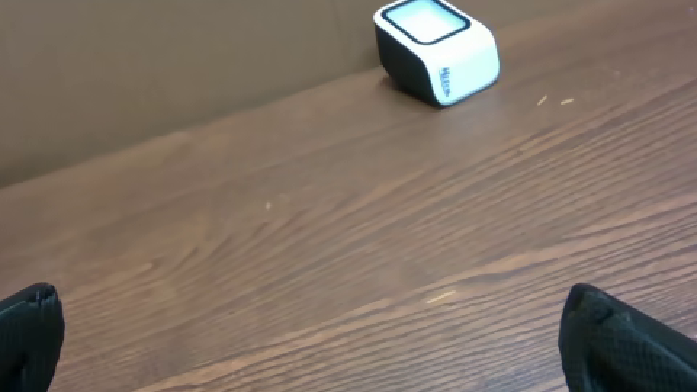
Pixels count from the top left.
The scanner: nearer than 30 cm to the end effector's fingertips? Reply YES or NO.
Answer: NO.
